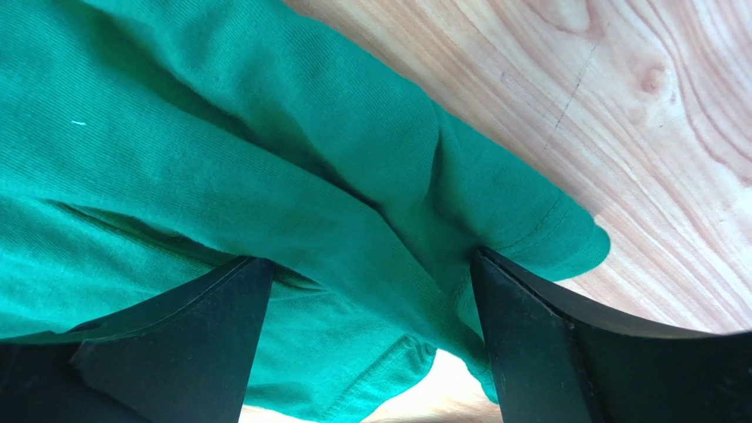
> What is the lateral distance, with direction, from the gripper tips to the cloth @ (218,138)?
Left by 1.8 in
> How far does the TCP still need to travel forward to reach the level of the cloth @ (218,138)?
~0.3 in
